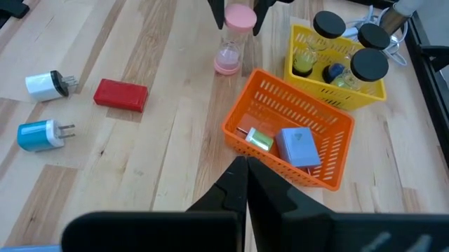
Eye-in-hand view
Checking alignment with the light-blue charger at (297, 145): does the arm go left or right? right
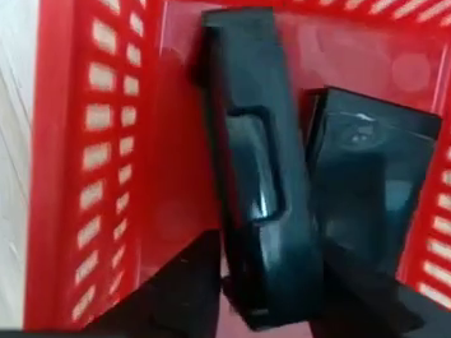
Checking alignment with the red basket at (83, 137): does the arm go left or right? left
